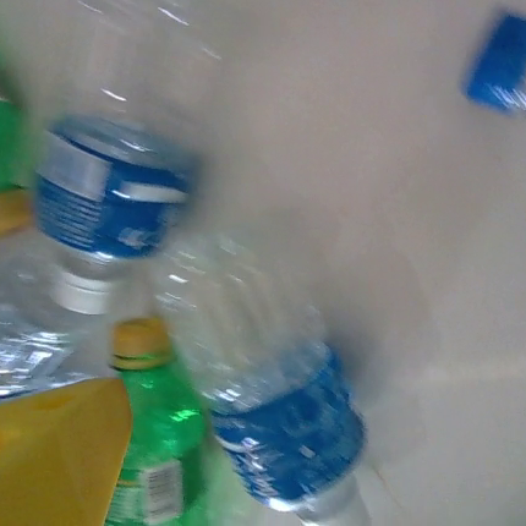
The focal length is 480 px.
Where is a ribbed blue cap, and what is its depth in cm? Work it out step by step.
Location: (504, 58)
Edges: (489, 105), (523, 17)
Apparent size = √((523 - 489)² + (105 - 17)²) = 94 px
True size ≈ 3.0 cm
Distance from the camera = focal length × true size / apparent size = 480 × 3.0 / 94 = 15.3 cm
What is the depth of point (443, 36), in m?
0.200
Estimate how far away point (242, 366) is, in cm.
21.3
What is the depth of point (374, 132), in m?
0.217
